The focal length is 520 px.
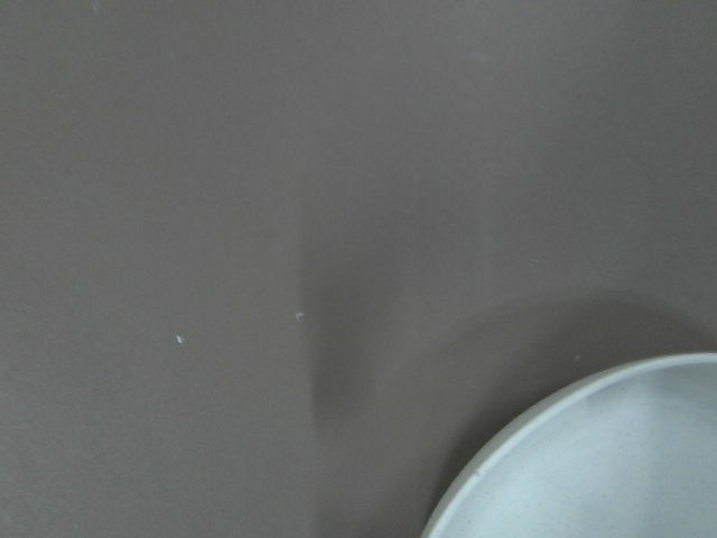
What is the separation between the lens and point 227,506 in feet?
0.575

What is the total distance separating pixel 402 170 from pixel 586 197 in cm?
6.7

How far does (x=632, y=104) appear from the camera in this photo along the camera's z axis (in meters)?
0.180

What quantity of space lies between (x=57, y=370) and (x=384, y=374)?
0.103m

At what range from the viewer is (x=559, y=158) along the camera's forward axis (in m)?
0.178

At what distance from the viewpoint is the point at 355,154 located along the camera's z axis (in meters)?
0.165

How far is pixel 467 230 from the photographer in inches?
6.93

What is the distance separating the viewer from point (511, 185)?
17.6cm

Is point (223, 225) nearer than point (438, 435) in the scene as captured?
Yes

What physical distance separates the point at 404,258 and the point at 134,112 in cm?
9.3

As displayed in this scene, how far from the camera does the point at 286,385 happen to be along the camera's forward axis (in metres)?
0.173

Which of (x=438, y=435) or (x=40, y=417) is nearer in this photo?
(x=40, y=417)

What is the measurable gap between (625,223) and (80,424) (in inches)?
7.69

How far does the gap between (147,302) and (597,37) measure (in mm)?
170

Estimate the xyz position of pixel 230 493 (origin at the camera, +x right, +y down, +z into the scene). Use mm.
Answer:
(-43, 74, 175)

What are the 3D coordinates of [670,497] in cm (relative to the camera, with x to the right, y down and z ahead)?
(11.8, 8.5, 19.6)

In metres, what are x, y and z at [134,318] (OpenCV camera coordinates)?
(-0.069, 0.014, 0.160)

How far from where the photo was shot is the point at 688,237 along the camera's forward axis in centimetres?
19.3

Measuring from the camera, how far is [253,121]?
0.517 feet

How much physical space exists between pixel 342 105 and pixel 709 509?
0.202m

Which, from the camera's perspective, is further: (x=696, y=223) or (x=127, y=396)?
(x=696, y=223)
